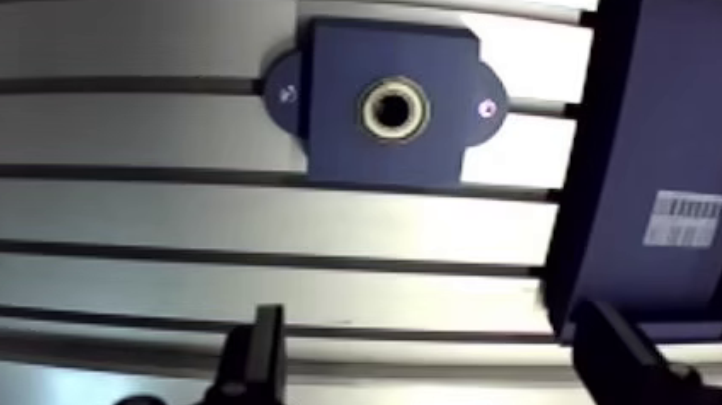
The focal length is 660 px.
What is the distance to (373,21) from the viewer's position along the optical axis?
0.295m

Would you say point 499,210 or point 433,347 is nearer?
point 499,210

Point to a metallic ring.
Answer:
[395,106]

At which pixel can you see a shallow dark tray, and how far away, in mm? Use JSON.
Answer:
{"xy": [699, 89], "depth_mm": 317}

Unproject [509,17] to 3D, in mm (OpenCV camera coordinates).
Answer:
(73, -90, 303)

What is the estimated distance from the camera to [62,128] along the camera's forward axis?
316 mm

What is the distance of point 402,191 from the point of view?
34.7cm

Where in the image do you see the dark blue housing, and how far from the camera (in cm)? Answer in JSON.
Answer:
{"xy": [346, 142], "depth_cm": 30.4}

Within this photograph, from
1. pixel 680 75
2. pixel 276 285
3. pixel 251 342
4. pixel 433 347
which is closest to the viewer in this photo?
pixel 251 342

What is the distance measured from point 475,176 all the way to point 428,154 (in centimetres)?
4.5

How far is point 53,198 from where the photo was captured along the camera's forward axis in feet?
1.098

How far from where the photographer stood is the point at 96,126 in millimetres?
318

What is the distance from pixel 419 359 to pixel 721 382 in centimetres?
23.4

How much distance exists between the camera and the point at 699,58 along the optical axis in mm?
309

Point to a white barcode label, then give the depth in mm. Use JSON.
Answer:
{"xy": [683, 222], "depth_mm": 356}

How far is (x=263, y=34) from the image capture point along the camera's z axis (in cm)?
30.2

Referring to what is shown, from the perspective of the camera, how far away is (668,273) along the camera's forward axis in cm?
37.2

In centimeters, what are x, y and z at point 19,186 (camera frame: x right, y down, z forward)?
(-19.0, -1.1, 33.0)

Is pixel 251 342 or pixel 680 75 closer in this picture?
pixel 251 342

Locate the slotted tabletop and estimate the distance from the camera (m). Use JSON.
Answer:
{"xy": [77, 210], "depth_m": 0.339}

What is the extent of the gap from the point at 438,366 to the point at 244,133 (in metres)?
0.193

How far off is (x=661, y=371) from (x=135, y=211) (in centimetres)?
28.7
